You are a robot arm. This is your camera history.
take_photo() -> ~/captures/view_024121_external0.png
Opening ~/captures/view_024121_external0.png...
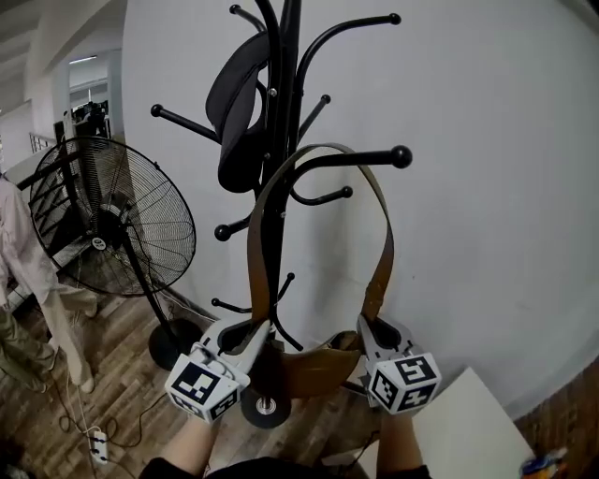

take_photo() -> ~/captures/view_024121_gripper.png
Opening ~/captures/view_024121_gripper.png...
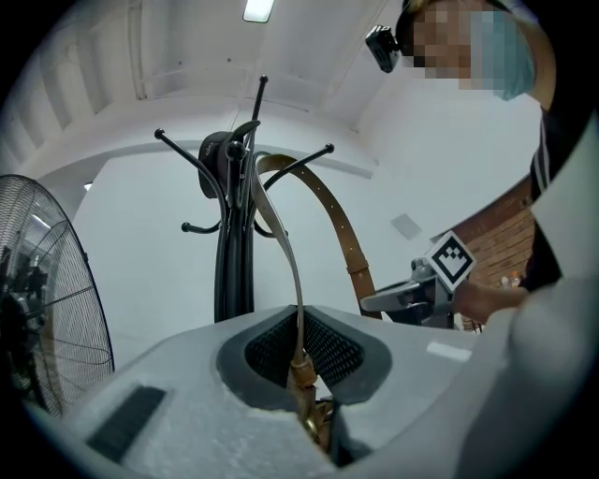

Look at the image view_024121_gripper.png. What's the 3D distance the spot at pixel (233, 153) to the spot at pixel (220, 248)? 136 mm
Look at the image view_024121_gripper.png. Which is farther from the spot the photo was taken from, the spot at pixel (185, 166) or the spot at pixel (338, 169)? The spot at pixel (338, 169)
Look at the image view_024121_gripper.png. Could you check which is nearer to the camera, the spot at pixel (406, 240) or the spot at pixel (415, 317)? The spot at pixel (415, 317)
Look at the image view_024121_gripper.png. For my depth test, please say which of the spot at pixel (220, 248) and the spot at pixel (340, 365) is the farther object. The spot at pixel (220, 248)
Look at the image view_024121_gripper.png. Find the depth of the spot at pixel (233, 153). 129 mm
